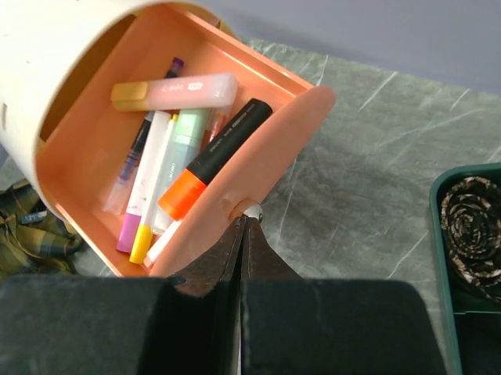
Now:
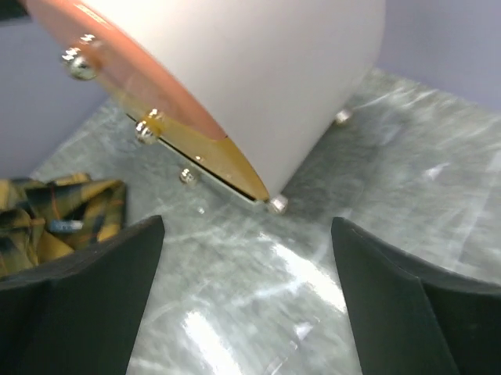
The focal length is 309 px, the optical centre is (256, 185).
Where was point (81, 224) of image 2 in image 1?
[45, 212]
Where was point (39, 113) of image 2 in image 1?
out of view
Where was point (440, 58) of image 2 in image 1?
[266, 21]
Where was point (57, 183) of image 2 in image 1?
[14, 187]
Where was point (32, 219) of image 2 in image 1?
[5, 218]
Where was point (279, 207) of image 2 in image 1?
hidden
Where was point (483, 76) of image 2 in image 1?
[294, 30]
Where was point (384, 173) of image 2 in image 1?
hidden
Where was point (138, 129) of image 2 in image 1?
hidden
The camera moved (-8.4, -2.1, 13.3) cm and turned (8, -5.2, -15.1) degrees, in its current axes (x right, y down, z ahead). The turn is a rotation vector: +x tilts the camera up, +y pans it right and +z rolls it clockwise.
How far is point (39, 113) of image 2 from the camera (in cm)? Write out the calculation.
Match in image 1: out of view, so can't triangulate
Estimated depth: about 53.6 cm
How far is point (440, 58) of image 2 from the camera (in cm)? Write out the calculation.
Match in image 1: (266, 21)
Lens distortion: small
With the camera's turn undone = (266, 21) rotated by (-8, 5.2, 15.1) degrees = (328, 82)
Shift in x = 328 - 440 = -112 px
Pixels from centre = 328 - 256 = 72 px
Depth = (focal length * move right - pixels from centre * move ahead) / shift = (309 * (-8.4) - 72 * 13.3) / (-112) = (-2595.6 - 957.6) / (-112) = -3553.2 / (-112) = 31.7 cm
